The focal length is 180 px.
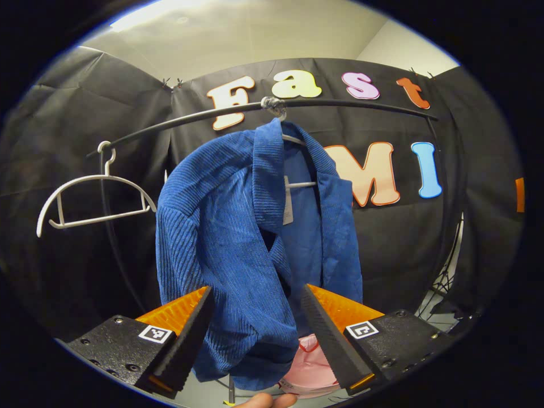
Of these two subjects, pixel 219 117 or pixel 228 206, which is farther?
pixel 219 117

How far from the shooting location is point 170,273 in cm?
13.0

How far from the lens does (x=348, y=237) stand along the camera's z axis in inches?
11.54

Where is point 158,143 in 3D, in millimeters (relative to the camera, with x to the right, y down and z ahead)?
(-511, -321, 671)

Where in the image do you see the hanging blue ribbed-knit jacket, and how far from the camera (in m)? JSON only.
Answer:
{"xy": [243, 238], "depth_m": 0.180}

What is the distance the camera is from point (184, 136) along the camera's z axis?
0.752 m

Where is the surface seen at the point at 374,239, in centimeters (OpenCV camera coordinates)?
(41.1, 15.8, 62.8)

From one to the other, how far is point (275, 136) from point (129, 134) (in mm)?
650

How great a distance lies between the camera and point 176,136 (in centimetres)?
75.0

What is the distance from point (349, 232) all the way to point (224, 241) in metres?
0.220

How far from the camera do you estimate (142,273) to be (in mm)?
559

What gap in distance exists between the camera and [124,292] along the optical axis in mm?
427

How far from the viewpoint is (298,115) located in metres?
0.672

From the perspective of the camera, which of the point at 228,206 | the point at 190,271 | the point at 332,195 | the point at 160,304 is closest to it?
the point at 190,271

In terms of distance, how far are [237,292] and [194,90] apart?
110.8 centimetres

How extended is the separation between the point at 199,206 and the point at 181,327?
0.410 feet

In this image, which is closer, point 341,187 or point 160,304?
point 341,187

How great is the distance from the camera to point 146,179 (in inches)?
24.37
